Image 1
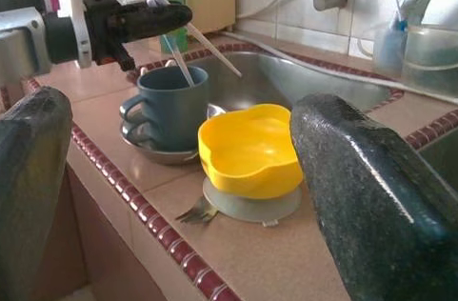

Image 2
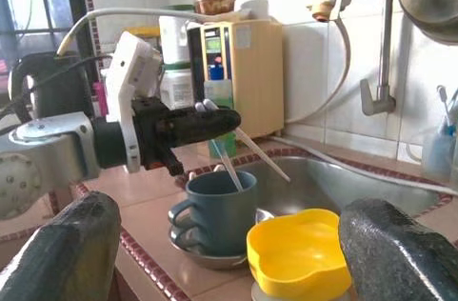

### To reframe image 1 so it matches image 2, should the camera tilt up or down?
up

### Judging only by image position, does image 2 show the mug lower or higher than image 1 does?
lower

